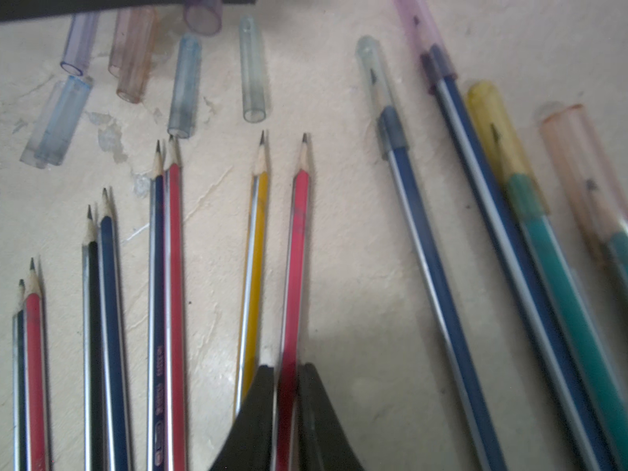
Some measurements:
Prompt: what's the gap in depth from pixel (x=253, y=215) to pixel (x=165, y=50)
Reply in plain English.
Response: Something like 1.0 inches.

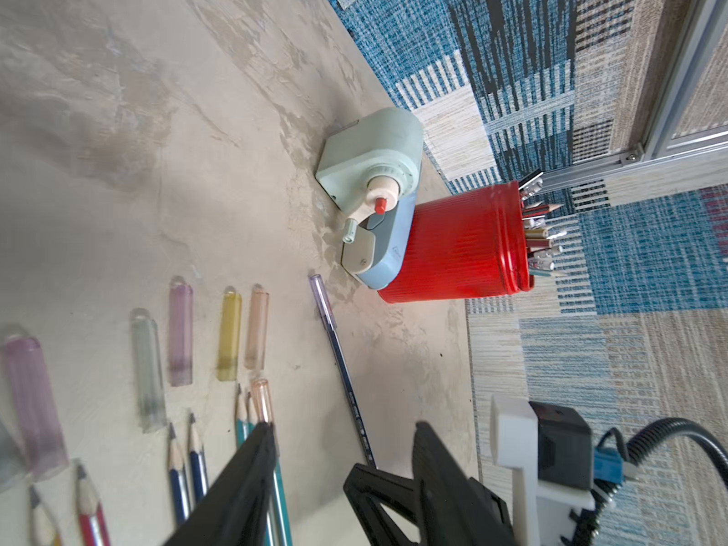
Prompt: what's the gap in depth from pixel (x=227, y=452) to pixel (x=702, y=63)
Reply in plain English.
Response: Something like 10.8 inches.

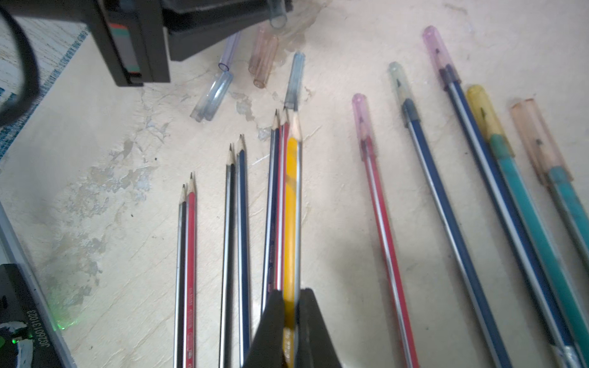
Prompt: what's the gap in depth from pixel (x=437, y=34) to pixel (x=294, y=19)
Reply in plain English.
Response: Something like 1.9 inches.

